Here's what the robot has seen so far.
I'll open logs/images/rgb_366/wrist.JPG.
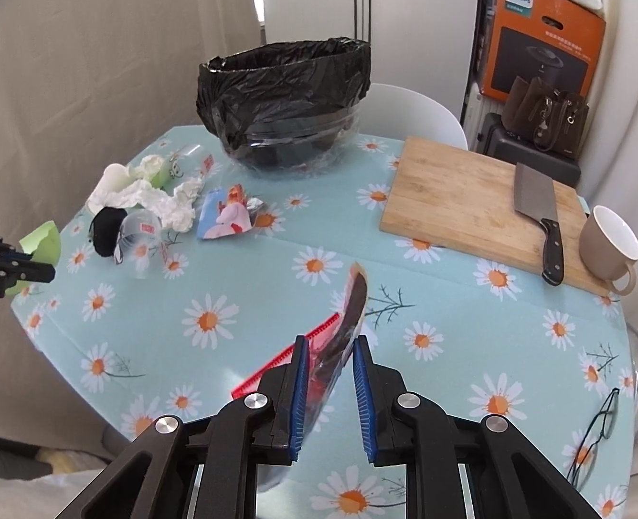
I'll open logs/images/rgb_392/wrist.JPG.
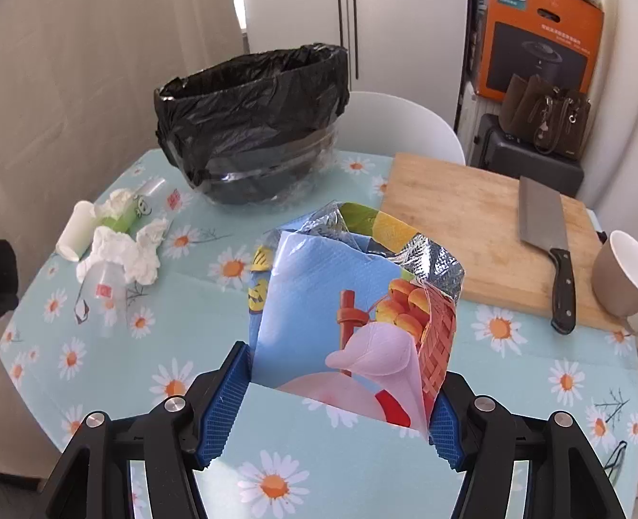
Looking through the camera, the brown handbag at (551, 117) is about 58.4 cm away.
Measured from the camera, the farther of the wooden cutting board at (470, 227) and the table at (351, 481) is the wooden cutting board.
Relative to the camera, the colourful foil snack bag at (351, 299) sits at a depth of 9.3 cm.
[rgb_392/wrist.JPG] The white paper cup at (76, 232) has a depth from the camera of 36.3 cm.
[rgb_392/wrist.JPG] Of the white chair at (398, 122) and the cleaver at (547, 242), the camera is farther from the white chair.
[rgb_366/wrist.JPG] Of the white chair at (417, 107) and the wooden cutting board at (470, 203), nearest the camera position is the wooden cutting board.
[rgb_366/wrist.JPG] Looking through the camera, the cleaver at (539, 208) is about 34.8 cm away.
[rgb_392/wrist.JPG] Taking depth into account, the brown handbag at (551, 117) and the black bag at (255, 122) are 85.6 cm apart.
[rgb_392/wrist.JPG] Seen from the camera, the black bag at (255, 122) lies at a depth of 26.6 cm.
